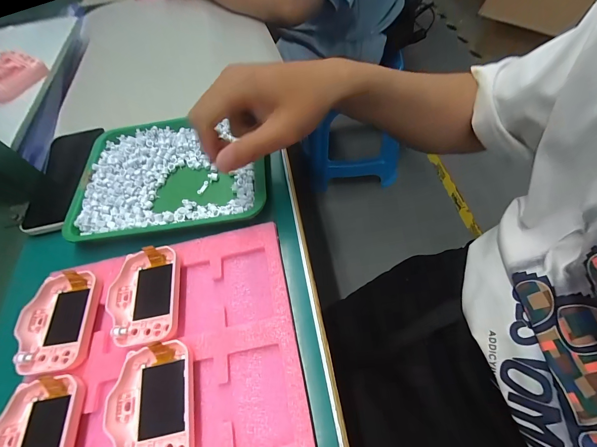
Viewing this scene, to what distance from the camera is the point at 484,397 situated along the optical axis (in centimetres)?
30.4

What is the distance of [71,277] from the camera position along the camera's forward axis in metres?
0.27

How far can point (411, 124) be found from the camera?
0.34 m

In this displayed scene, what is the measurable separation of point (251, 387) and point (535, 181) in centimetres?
34.9

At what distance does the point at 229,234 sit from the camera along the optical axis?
0.937ft

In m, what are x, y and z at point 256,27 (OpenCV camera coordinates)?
(-0.079, -0.370, 0.544)

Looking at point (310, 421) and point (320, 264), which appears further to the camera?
point (320, 264)

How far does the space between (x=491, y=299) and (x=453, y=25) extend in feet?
6.55

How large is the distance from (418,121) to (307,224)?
0.95m

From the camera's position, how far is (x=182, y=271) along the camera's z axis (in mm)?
279

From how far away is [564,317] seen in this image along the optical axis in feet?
0.93

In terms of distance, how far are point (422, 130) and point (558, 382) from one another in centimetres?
28.3

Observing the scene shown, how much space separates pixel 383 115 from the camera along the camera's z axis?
0.32 metres

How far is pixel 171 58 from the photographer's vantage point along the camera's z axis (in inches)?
33.54

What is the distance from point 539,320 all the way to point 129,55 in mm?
1112

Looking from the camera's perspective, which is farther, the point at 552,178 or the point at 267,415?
the point at 552,178

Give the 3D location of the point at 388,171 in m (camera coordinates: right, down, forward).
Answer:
(0.366, -0.213, 1.176)

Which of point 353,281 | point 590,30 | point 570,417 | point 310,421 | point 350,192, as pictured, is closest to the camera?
point 310,421

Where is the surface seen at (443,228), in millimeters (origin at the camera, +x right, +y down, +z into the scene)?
(672, 22, 1335)

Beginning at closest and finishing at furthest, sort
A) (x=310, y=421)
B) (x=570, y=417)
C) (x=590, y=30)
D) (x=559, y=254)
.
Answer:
1. (x=310, y=421)
2. (x=590, y=30)
3. (x=570, y=417)
4. (x=559, y=254)

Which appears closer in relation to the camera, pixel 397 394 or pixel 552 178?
pixel 552 178

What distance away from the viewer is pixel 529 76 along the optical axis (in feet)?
0.91

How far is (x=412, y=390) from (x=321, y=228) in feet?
3.21
